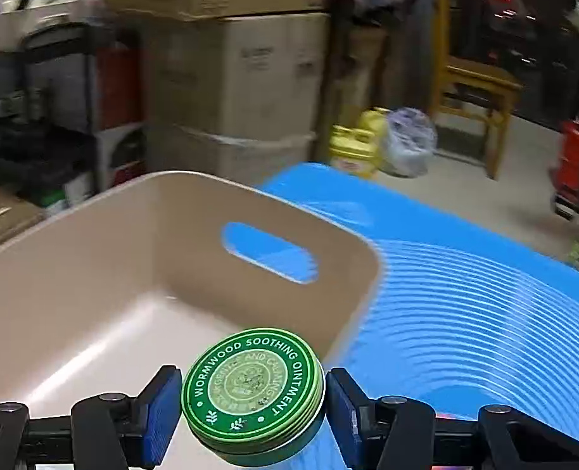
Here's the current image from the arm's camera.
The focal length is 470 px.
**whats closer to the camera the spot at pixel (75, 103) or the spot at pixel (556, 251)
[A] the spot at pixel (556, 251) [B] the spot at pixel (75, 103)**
B

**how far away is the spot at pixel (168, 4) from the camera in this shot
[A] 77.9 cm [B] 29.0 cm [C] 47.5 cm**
A

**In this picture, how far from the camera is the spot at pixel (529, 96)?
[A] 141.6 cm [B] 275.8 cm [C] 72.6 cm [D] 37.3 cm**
B

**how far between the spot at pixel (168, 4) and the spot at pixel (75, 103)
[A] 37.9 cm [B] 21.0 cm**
A

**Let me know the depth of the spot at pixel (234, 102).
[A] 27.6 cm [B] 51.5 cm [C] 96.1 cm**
C

